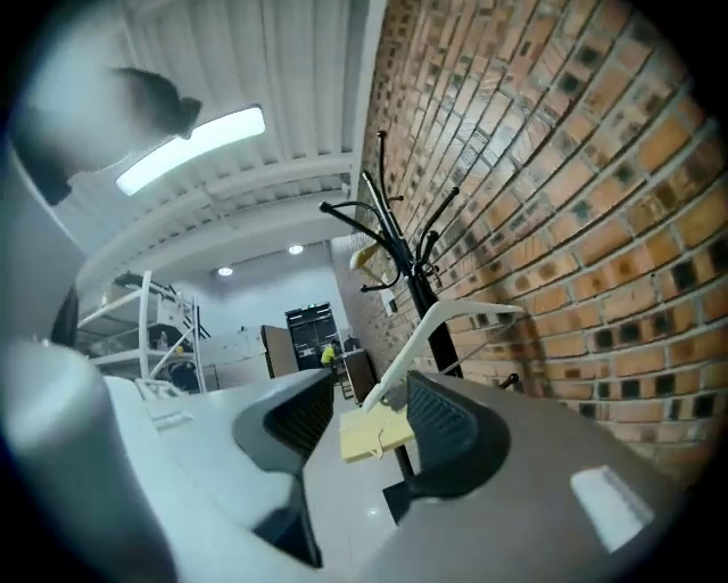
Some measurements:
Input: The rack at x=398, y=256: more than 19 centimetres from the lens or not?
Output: Yes
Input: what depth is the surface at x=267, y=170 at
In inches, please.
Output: 50.5 inches
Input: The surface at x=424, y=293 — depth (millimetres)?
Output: 376 millimetres
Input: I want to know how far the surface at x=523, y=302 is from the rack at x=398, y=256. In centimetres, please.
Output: 34.8 centimetres
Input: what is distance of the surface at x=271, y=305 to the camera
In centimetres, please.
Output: 479.4 centimetres
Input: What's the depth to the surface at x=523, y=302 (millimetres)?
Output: 351 millimetres
